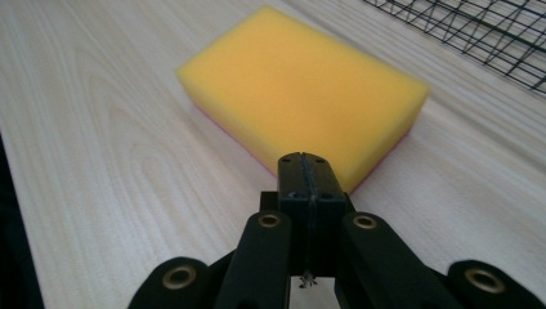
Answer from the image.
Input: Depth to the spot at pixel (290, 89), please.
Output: Approximately 0.136 m.
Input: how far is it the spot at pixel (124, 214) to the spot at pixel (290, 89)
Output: Approximately 0.108 m.
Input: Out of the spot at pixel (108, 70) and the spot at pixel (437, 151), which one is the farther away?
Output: The spot at pixel (108, 70).
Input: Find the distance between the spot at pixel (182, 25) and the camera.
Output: Approximately 0.219 m.
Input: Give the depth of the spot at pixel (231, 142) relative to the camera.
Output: Approximately 0.158 m.
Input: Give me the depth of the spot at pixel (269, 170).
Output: Approximately 0.142 m.
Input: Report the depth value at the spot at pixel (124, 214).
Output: Approximately 0.147 m.
